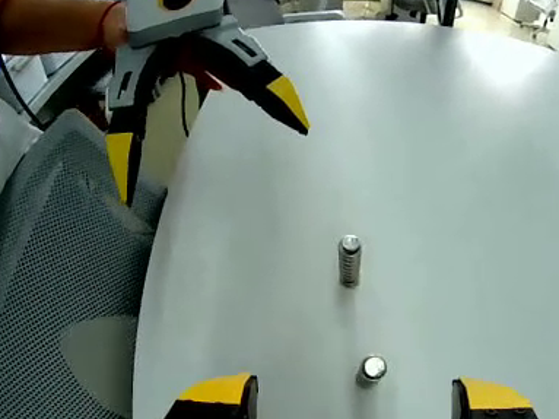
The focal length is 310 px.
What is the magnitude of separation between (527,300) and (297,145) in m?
0.29

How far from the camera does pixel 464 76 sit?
16.26 inches

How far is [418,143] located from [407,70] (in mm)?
186

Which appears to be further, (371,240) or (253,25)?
(253,25)

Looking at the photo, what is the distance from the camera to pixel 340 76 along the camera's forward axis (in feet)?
1.42

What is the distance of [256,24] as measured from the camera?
3.330 feet

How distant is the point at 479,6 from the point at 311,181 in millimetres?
4709

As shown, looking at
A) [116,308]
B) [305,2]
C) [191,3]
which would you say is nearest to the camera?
[191,3]

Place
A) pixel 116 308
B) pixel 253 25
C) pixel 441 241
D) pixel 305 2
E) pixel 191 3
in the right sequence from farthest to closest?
pixel 305 2 > pixel 253 25 > pixel 116 308 > pixel 441 241 > pixel 191 3

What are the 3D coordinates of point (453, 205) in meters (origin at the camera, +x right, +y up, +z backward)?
(0.167, 0.006, -0.266)

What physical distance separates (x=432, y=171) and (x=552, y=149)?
8.23 inches

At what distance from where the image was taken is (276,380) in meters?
0.20

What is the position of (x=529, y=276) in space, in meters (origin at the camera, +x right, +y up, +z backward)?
(0.220, -0.058, -0.206)

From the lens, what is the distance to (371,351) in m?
0.20

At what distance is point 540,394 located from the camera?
14.3cm

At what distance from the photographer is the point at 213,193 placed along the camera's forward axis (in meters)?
0.32

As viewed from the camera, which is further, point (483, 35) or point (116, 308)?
point (483, 35)

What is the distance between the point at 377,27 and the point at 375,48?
13.4 cm

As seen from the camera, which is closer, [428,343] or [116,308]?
[428,343]

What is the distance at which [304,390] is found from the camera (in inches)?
7.61

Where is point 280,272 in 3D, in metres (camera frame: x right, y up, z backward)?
(0.001, -0.052, -0.254)

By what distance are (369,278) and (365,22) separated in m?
0.60

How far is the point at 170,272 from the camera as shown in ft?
0.89
